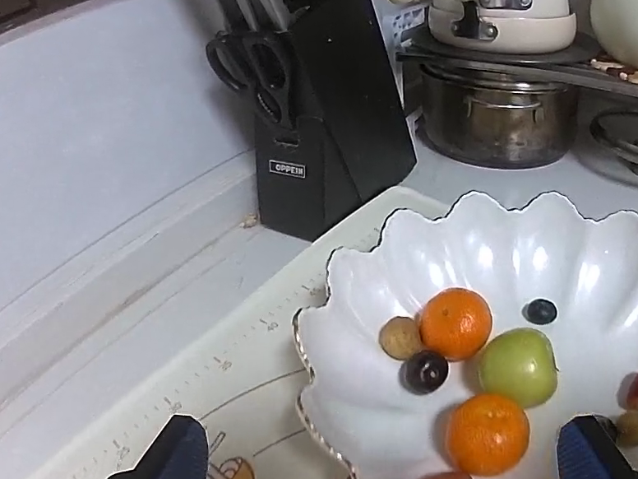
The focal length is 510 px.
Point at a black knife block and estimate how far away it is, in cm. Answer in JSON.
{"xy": [349, 147], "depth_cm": 43.9}
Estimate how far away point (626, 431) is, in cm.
26.0
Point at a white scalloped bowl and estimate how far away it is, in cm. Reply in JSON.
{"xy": [636, 303], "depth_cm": 34.0}
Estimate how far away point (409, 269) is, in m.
0.36
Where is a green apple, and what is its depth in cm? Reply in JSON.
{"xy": [518, 366], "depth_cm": 27.5}
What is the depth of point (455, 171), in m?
0.57
